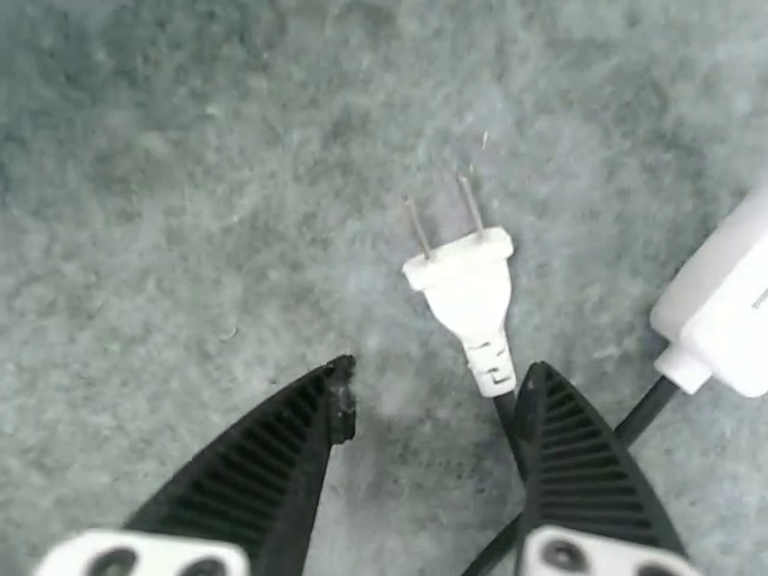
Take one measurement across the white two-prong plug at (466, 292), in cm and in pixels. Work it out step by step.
Physical size: about 2.1 cm
Edge pixels: (433, 315), (508, 265)
Size in the image = sqrt((508 - 433)^2 + (315 - 265)^2) = 90 px
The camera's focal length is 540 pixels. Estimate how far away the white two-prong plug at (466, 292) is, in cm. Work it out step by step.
Distance = focal length * physical size / size in the image = 540 * 2.1 / 90 = 12.6 cm
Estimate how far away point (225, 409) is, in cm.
13.0
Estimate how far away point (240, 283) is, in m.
0.124
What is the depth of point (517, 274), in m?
0.131
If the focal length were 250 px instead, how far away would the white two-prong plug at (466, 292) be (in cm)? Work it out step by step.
Distance = focal length * physical size / size in the image = 250 * 2.1 / 90 = 5.8 cm
